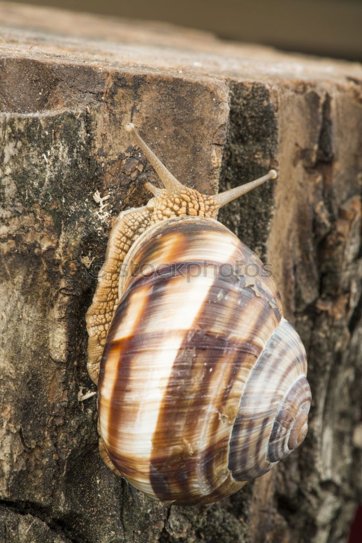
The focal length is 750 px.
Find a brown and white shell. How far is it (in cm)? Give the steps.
Position in the image: (197, 367)
Edges: (193, 217), (204, 502)
Span in the image = √((204 − 193)² + (502 − 217)²) = 285 px
Real span ≈ 4.1 cm
Distance = focal length × real span ÷ span in the image = 750 × 4.1 ÷ 285 = 10.8 cm
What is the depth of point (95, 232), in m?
0.121
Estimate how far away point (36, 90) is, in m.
0.117
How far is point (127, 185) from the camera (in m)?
0.123
